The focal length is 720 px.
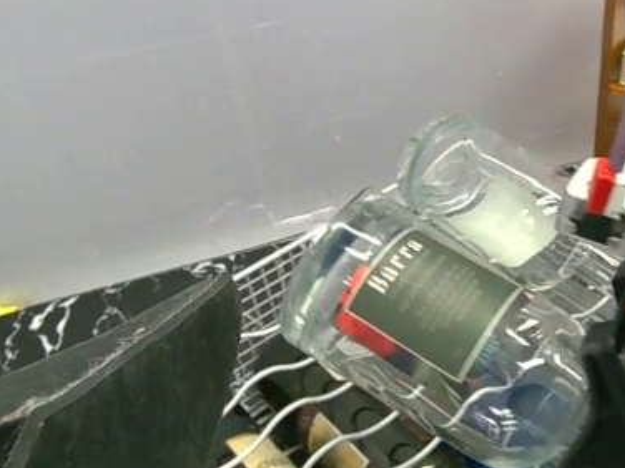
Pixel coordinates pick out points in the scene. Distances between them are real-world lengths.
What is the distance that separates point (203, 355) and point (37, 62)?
0.628m

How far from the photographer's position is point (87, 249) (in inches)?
32.23

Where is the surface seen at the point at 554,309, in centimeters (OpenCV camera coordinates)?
(11.2, 3.5, 32.2)

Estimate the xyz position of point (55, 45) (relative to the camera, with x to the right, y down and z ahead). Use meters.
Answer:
(-0.225, -0.170, 0.690)

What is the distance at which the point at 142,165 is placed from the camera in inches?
30.42

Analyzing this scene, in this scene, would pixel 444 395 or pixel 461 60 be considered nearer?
pixel 444 395

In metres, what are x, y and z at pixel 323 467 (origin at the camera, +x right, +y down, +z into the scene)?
(0.010, 0.167, 0.527)

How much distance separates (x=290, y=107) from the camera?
76.3 cm

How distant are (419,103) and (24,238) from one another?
17.06 inches

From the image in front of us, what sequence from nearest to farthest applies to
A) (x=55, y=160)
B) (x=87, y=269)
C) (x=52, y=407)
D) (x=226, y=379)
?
(x=52, y=407), (x=226, y=379), (x=55, y=160), (x=87, y=269)

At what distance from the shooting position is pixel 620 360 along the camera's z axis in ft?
0.926

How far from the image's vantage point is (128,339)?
114 millimetres

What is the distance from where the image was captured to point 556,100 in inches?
31.98

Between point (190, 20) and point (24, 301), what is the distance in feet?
1.166

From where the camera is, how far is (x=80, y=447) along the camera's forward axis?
0.094 m

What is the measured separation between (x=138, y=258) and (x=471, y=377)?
1.852 feet

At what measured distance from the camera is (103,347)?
0.366 feet

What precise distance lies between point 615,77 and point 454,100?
0.629 ft

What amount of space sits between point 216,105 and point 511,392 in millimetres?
503

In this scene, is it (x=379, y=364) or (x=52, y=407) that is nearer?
(x=52, y=407)

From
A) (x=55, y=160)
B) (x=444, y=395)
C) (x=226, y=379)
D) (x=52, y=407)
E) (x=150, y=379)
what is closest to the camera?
(x=52, y=407)

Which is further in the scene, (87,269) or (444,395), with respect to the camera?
(87,269)

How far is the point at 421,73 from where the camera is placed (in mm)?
765
